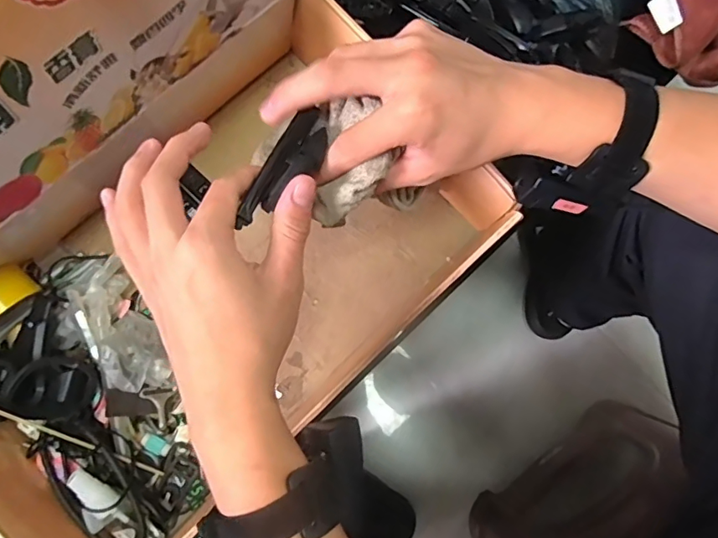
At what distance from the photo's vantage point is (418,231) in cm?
45.7

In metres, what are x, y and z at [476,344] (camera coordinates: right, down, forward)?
(0.208, 0.133, 0.866)

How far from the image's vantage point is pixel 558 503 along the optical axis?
0.682m

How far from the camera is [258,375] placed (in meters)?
0.258

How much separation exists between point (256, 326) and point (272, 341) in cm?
1.3

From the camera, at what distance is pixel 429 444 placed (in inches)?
33.20

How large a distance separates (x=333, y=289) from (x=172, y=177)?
0.200m

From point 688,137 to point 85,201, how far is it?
47.9 centimetres

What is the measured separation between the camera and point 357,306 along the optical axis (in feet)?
1.449

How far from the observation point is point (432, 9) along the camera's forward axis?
1.514ft

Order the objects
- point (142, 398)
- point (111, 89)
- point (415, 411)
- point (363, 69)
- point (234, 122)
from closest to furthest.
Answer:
point (363, 69), point (111, 89), point (142, 398), point (234, 122), point (415, 411)

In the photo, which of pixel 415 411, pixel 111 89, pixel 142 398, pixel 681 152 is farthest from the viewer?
pixel 415 411

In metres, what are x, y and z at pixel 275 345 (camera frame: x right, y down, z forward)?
(-0.044, 0.041, 0.265)

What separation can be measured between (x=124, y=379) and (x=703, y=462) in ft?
1.560

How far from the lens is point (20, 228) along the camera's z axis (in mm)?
436

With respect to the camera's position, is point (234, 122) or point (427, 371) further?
point (427, 371)

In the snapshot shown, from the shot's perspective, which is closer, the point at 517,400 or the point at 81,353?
the point at 81,353

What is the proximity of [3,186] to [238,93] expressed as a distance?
237 millimetres

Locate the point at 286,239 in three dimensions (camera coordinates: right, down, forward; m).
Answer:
(-0.039, -0.016, 0.271)

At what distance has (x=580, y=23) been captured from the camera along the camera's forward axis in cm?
47.5

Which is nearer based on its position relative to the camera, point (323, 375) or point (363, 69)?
point (363, 69)

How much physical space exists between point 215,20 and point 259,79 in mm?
151

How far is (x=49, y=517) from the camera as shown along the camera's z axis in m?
0.373
